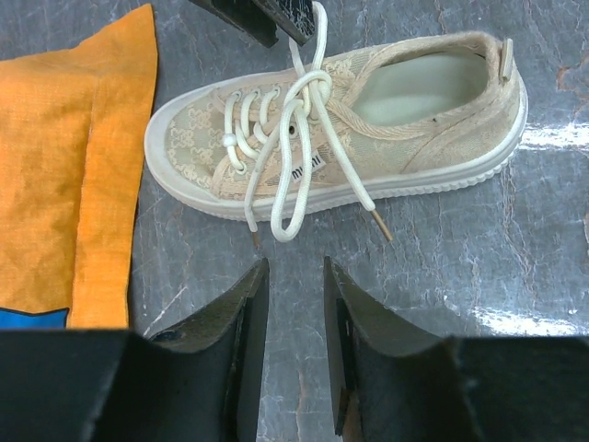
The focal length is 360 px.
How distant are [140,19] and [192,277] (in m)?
0.235

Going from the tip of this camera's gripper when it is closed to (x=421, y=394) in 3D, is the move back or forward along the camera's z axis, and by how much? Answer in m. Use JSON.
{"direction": "back", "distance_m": 0.109}

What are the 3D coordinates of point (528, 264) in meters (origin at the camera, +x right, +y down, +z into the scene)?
(0.139, 0.026, 0.217)

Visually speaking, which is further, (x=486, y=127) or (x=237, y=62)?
(x=237, y=62)

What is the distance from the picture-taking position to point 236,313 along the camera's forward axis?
89mm

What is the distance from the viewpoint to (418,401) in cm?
4.1

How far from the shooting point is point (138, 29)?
32.1 cm

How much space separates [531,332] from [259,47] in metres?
0.275

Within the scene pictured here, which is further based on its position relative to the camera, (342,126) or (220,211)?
(220,211)

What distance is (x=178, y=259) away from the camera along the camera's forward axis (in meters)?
0.307

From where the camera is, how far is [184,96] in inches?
9.84

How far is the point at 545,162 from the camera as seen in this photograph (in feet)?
0.705

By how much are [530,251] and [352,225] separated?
0.365 feet

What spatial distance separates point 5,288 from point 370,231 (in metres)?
0.275

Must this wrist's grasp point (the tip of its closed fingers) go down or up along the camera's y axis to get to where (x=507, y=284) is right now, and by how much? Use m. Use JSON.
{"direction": "down", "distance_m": 0.020}

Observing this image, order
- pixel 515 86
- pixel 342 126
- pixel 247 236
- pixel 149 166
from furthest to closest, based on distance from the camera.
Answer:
pixel 247 236 → pixel 149 166 → pixel 342 126 → pixel 515 86

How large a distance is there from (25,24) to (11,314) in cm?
30.6

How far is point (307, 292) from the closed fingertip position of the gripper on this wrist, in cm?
12.2

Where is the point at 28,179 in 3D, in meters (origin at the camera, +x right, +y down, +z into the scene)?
(-0.211, -0.034, 0.277)

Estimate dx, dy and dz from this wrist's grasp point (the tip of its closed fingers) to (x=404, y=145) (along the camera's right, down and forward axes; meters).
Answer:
(0.053, -0.056, 0.028)

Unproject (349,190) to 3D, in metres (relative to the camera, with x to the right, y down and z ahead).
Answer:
(0.030, -0.019, 0.217)

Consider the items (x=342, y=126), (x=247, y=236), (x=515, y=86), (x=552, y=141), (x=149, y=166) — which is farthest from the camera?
(x=247, y=236)

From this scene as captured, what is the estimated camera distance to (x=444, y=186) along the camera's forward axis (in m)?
0.217

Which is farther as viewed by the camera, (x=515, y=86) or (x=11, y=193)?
(x=11, y=193)

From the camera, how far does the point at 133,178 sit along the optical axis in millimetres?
318

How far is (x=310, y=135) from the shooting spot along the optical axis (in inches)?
7.58

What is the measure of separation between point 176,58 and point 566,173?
304 mm
